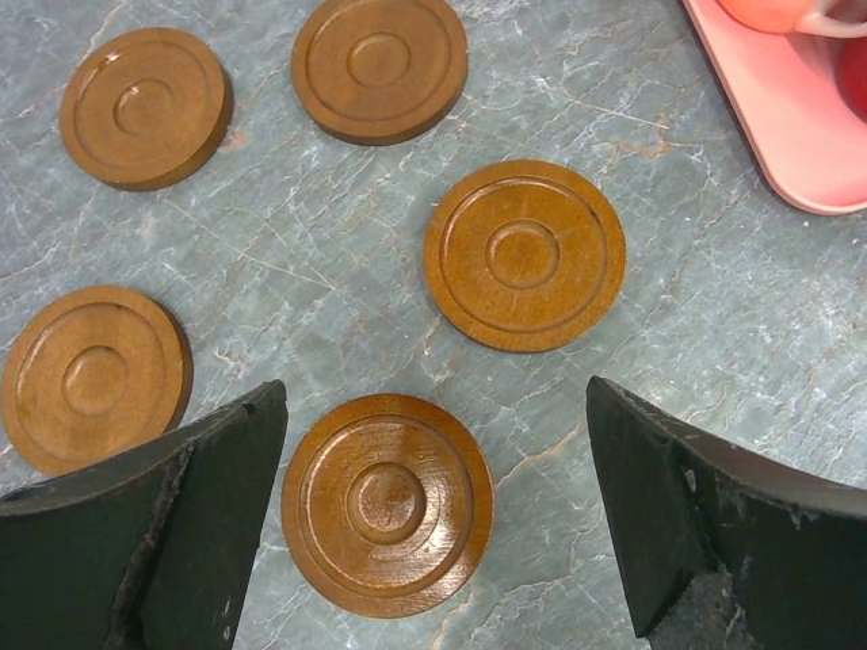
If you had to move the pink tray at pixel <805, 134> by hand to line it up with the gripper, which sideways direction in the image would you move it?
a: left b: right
a
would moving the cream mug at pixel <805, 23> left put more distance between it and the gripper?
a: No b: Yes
a
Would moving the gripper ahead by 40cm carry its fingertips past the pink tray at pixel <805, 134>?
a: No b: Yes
b
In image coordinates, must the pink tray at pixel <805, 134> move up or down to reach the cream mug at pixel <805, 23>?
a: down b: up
b
